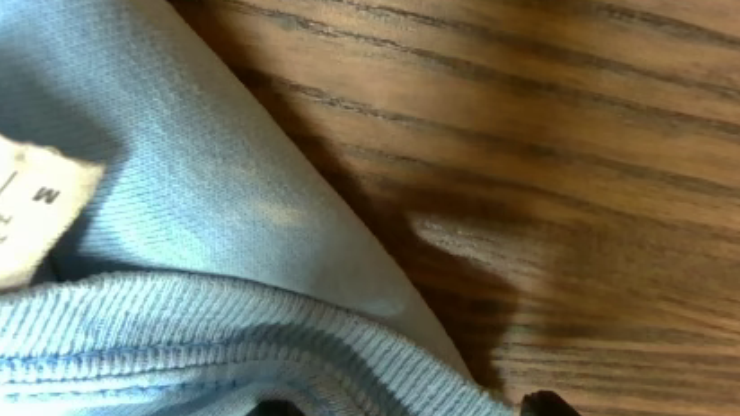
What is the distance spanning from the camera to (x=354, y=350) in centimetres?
9.9

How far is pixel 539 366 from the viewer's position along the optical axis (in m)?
0.11

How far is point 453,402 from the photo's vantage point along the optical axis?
0.10 m

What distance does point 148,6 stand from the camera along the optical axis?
0.09 metres

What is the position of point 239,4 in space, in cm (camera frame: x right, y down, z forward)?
(-2.0, -3.1, 9.0)

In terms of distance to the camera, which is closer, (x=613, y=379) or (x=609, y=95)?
(x=609, y=95)

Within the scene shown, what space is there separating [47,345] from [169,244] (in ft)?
0.09

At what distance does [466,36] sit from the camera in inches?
3.38

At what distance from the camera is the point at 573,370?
0.350ft

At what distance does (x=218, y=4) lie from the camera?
0.09m

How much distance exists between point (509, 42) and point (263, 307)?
57 millimetres

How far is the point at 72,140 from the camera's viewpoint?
90mm

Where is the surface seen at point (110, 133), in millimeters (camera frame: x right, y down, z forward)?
(-38, -11, 89)

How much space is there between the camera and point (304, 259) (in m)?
0.10

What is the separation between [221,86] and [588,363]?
0.263 feet

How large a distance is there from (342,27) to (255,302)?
0.05 meters

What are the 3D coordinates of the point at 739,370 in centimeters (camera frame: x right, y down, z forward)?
(6.7, 3.0, 10.1)

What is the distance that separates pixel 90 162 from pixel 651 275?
92 millimetres

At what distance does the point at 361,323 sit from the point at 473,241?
0.02 metres
